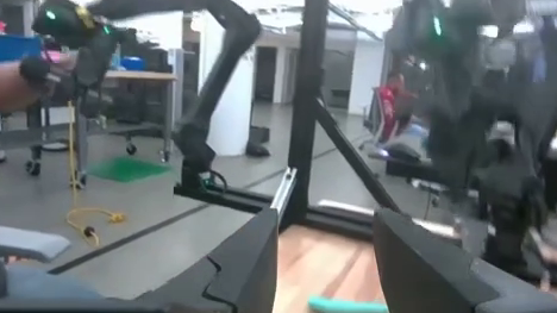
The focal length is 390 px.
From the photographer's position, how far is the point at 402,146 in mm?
1180

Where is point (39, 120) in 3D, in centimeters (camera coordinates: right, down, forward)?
(-217.3, -32.5, 355.2)

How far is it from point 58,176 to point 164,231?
1.584 meters

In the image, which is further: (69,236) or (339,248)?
(69,236)

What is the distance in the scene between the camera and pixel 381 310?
0.463 m

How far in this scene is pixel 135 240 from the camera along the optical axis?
2477 mm

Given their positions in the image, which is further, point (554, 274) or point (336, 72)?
point (336, 72)

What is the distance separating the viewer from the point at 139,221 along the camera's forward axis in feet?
9.106

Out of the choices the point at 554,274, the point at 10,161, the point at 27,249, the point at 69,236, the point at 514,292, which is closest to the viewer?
the point at 514,292

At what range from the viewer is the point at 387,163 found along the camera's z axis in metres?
1.171

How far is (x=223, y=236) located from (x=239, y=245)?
8.818ft

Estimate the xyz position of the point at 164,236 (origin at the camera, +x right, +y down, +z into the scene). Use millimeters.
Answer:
(-757, 532, 2593)

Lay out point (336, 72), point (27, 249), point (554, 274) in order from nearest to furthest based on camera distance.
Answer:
point (554, 274)
point (27, 249)
point (336, 72)

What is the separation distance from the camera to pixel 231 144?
4.713m

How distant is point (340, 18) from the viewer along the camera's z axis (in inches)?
188.94

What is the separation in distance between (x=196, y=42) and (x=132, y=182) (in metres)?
2.139

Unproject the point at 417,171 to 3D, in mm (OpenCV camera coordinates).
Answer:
(407, 45, 1119)

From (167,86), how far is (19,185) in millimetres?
1979

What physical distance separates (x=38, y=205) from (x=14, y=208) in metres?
0.147

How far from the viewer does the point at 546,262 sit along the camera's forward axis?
1.981 feet

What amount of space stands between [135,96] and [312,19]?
410.8 centimetres

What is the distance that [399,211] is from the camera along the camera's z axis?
65.2 centimetres

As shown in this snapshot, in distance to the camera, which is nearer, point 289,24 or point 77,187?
point 77,187
